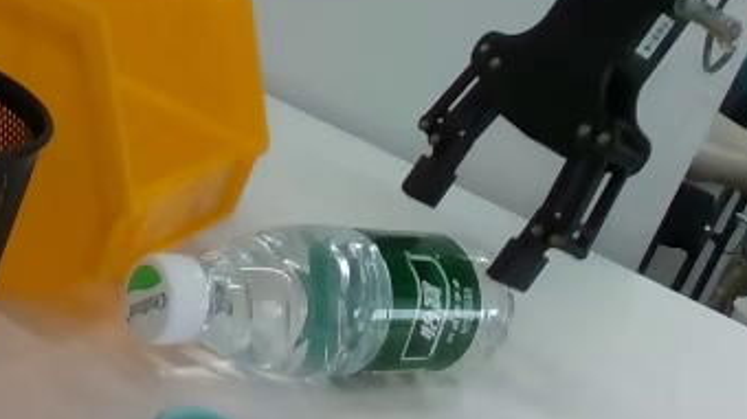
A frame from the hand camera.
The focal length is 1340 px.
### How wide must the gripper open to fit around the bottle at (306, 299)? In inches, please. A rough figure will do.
2

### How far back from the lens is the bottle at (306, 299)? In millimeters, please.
509

